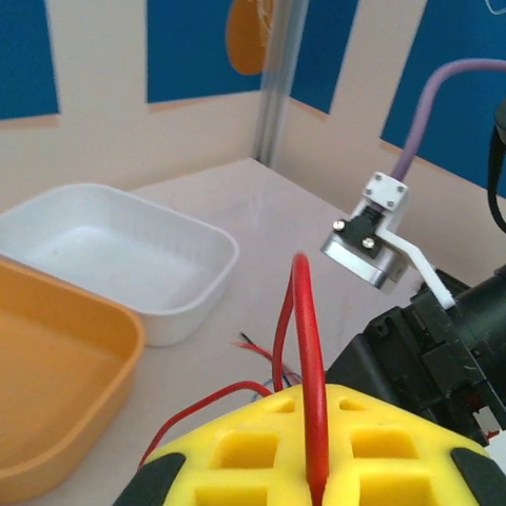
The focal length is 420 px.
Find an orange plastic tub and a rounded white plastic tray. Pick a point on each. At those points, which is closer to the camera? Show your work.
Orange plastic tub: at (56, 348), depth ~ 39.6 cm
Rounded white plastic tray: at (148, 257), depth ~ 53.0 cm
Compare the depths: 39.6 < 53.0
Closer to the camera: orange plastic tub
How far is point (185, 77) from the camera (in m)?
0.644
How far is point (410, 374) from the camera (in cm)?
17.6
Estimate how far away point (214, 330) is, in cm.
46.3
